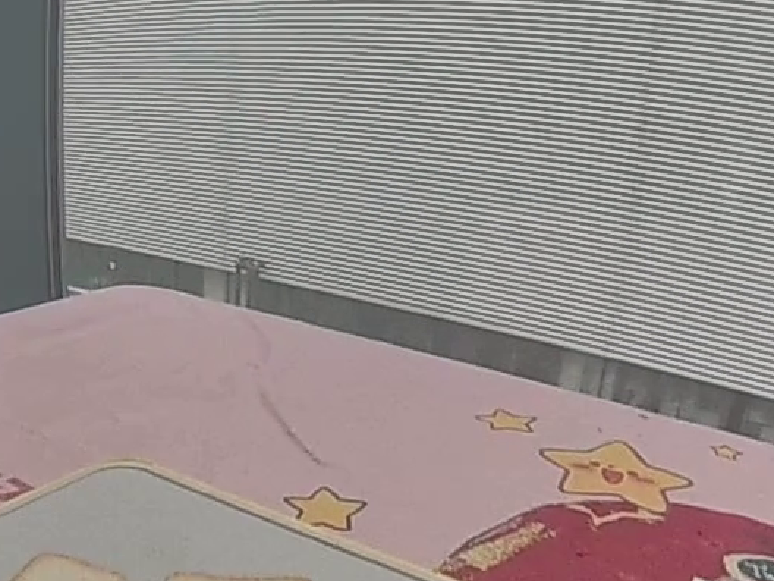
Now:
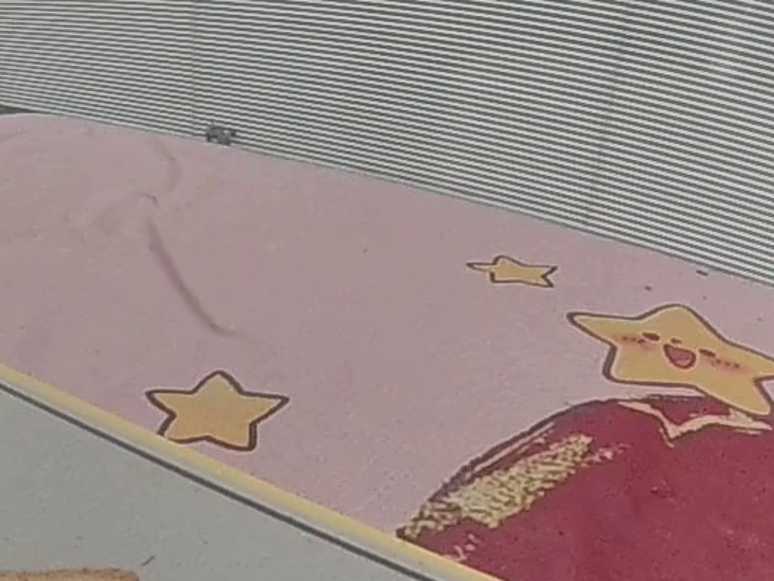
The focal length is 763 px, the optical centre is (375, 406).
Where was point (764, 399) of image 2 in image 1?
[664, 501]
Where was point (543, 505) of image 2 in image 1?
[512, 559]
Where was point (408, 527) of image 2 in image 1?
[439, 567]
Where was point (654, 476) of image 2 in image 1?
[580, 545]
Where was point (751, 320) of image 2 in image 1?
[671, 448]
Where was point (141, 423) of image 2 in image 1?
[286, 514]
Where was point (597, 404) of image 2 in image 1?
[551, 505]
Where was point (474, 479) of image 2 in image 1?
[474, 545]
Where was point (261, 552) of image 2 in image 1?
[363, 577]
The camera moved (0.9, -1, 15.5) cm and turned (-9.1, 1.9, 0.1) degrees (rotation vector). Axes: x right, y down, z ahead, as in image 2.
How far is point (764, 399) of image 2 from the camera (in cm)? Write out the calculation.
Match in image 1: (664, 501)
Lens distortion: too large to triangulate
Depth by eye ≈ 24.3 cm
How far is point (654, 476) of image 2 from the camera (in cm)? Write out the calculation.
Match in image 1: (580, 545)
Lens distortion: too large to triangulate
Depth by eye ≈ 19.8 cm
